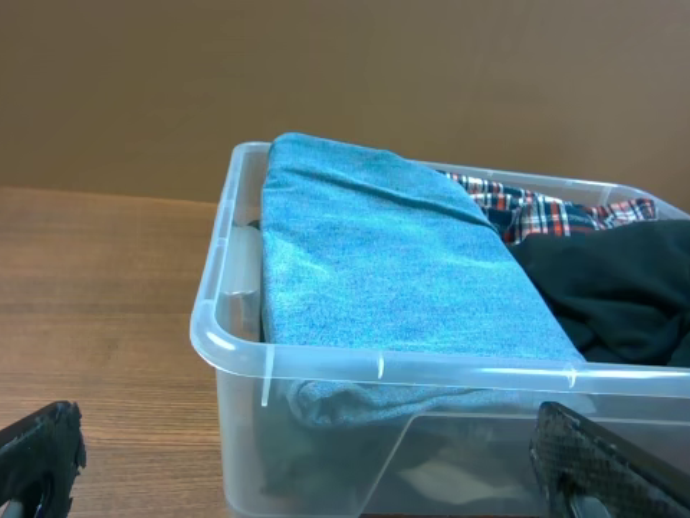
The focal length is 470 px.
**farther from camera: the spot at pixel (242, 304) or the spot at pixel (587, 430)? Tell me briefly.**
The spot at pixel (242, 304), I'd say.

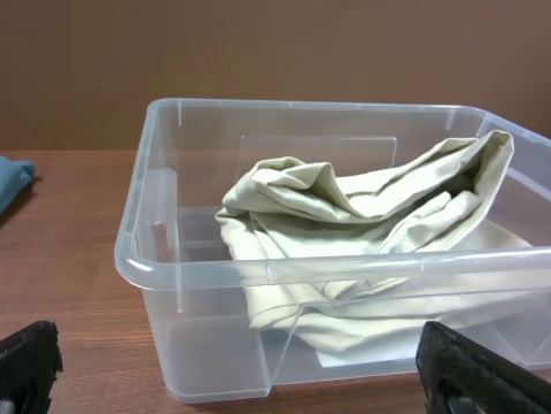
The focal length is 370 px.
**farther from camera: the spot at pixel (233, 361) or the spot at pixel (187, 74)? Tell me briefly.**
The spot at pixel (187, 74), I'd say.

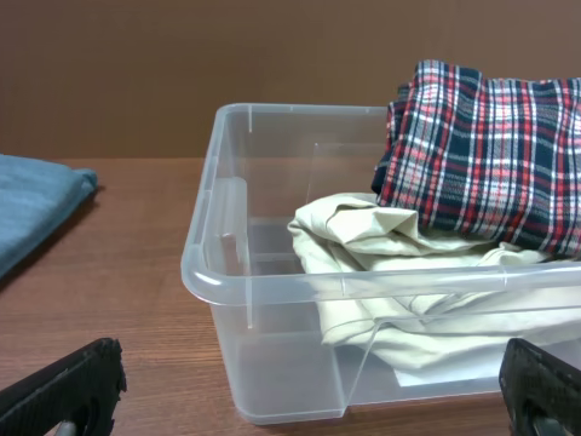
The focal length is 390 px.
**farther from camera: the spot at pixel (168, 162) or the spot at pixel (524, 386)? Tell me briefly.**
The spot at pixel (168, 162), I'd say.

